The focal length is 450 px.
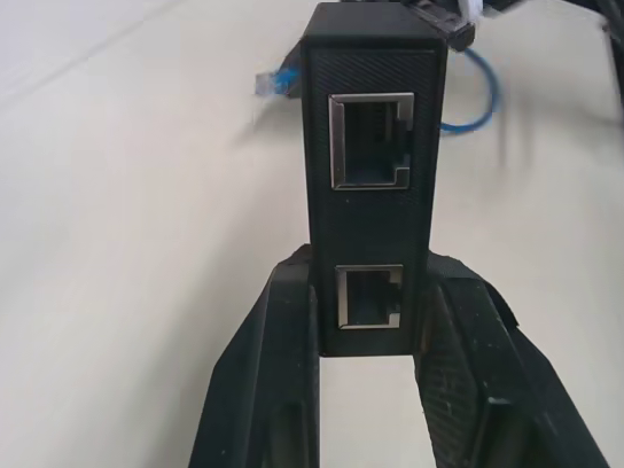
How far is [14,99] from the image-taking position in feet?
0.854

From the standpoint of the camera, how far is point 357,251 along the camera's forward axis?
3.04 inches

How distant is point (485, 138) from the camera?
316 mm

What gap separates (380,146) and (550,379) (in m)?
0.041

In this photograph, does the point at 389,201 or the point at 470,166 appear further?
the point at 470,166

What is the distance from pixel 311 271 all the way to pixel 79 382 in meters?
0.134

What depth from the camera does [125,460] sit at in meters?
0.158

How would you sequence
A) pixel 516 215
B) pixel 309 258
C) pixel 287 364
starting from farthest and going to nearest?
pixel 516 215 → pixel 309 258 → pixel 287 364

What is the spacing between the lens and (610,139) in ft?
1.139

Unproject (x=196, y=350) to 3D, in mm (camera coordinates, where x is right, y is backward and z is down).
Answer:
(-47, -186, 47)

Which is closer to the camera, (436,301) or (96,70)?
(436,301)

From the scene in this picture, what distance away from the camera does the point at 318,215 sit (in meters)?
0.075

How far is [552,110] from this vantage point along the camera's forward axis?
1.165ft

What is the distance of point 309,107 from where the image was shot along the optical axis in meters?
0.069

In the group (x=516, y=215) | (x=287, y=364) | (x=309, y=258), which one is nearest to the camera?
(x=287, y=364)

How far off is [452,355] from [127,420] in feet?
0.464

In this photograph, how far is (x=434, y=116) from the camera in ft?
0.227

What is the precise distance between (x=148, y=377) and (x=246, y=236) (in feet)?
0.255

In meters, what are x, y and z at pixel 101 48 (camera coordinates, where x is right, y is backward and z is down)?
(-0.142, -0.304, -0.125)

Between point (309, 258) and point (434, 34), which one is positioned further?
point (309, 258)

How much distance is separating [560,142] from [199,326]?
0.957ft

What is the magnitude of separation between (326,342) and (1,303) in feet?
0.526

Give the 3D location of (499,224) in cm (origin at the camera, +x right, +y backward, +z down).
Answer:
(11.1, -26.5, -0.6)
